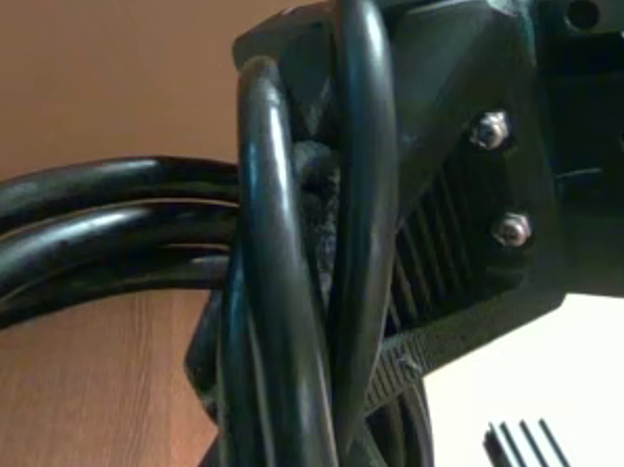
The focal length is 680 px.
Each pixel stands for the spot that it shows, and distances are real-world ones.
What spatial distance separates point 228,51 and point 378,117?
2.355ft

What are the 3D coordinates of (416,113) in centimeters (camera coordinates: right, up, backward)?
(1.7, 2.0, -11.1)

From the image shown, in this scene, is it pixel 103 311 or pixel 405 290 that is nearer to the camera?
pixel 405 290

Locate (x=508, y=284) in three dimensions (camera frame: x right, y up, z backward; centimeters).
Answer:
(3.8, -1.0, -13.1)

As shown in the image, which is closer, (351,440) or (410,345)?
(351,440)

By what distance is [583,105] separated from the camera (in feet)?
0.435

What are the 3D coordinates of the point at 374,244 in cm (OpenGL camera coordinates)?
(0.8, -0.1, -8.6)

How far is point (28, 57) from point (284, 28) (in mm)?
686

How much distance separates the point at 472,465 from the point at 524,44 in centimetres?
58.3

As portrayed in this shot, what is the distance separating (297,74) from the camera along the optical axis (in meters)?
0.131

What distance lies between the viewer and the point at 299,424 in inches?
2.82

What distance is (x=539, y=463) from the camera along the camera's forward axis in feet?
2.049

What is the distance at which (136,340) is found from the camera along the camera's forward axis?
746 mm

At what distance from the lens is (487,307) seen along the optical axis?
127 mm

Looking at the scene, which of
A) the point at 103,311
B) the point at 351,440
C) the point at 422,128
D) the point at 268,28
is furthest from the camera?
the point at 103,311

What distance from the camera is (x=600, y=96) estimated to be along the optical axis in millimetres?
131

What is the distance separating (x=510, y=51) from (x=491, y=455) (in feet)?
1.951

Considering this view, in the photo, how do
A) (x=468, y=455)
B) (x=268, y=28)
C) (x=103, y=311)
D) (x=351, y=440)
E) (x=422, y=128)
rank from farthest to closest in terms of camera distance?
1. (x=103, y=311)
2. (x=468, y=455)
3. (x=268, y=28)
4. (x=422, y=128)
5. (x=351, y=440)

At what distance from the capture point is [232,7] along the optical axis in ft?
2.441

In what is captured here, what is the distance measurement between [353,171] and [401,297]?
0.040 meters

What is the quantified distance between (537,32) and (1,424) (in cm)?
65.5

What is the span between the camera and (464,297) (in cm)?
12.8

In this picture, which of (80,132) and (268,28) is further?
(80,132)
